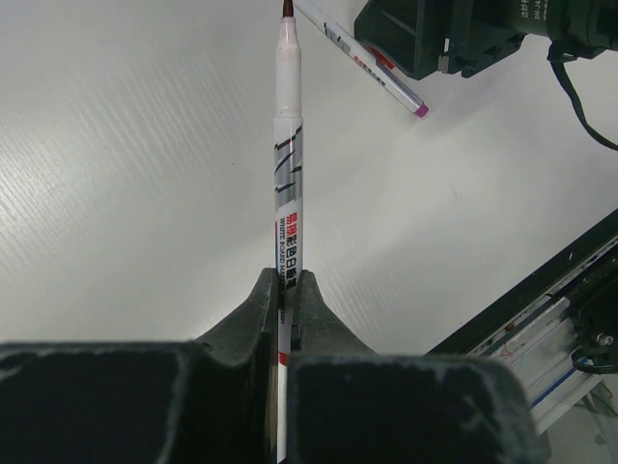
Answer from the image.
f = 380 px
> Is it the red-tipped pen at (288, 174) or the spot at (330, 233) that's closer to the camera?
the red-tipped pen at (288, 174)
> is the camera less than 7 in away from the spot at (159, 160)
no
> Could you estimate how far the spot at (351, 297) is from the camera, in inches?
10.8 in
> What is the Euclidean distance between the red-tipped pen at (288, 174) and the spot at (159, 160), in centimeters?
13.8 cm
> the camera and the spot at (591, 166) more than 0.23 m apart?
yes
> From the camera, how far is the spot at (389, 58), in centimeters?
23.9 cm
